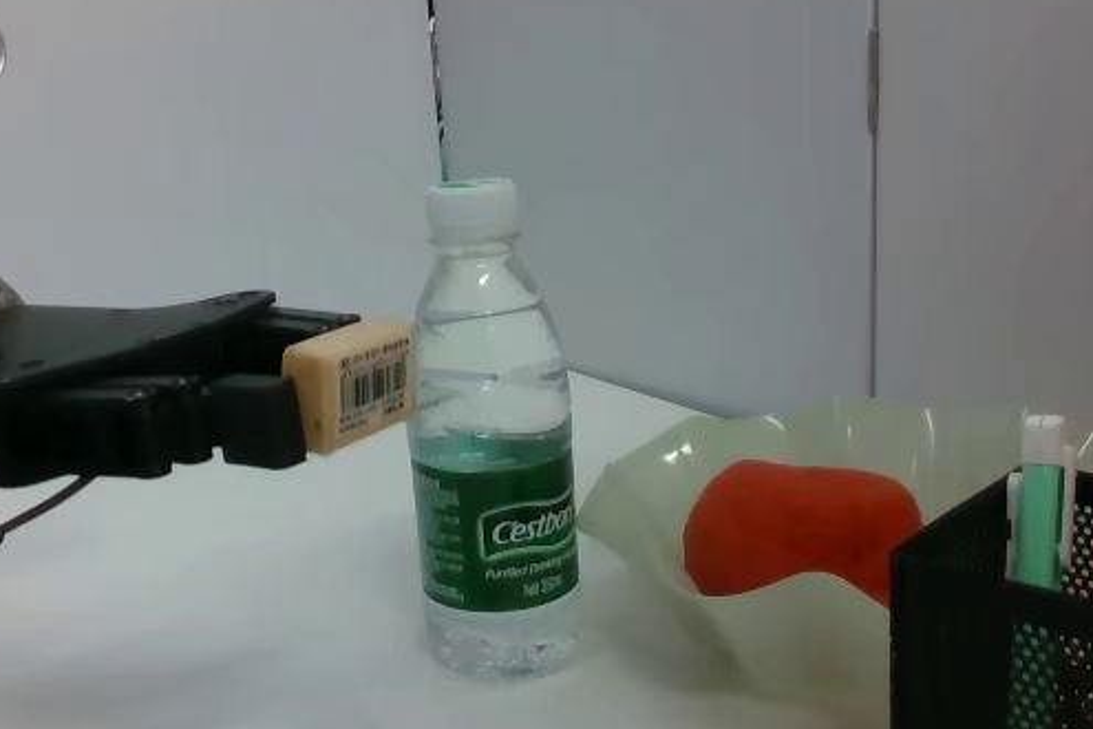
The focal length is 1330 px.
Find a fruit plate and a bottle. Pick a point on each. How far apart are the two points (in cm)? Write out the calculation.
Fruit plate: at (804, 639), depth ≈ 42.2 cm
Bottle: at (491, 427), depth ≈ 45.8 cm
Difference across the image ≈ 11.7 cm
Depth difference = 45.8 − 42.2 = 3.6 cm
Straight-line distance = √(difference across the image² + depth difference²) = √(11.7² + 3.6²) = 12.2 cm
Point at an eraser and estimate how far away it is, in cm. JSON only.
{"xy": [352, 372], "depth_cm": 33.2}
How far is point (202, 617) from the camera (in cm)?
56.3
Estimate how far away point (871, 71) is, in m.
0.634
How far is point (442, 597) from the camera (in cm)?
48.2
